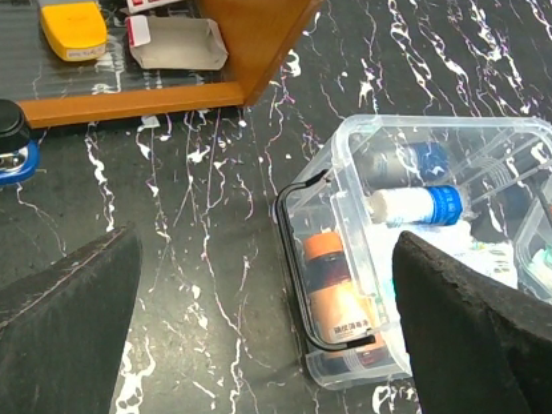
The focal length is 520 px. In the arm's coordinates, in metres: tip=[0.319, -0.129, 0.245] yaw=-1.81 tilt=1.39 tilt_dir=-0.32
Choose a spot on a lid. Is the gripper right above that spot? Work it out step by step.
Lid: pixel (325, 244)
Spot straight below the gripper: (128, 366)
Gap right in the image ≈ 0.124 m
Gap up in the image ≈ 0.089 m
Image right, in the arm's axes = (cos(yaw), sin(yaw)) = (cos(-1.81), sin(-1.81)) = (-0.237, -0.972)
Image up, in the arm's axes = (-sin(yaw), cos(yaw)) = (0.972, -0.237)
Move = gap right * image right + gap up * image up = 0.124 * (-0.237, -0.972) + 0.089 * (0.972, -0.237) = (0.057, -0.142) m
New position = tip + move = (0.319, -0.129) + (0.057, -0.142) = (0.376, -0.271) m
Length of the move = sqrt(0.057^2 + (-0.142)^2) = 0.153 m
Lined up (within 0.02 m)? 0.153 >= 0.02, so no
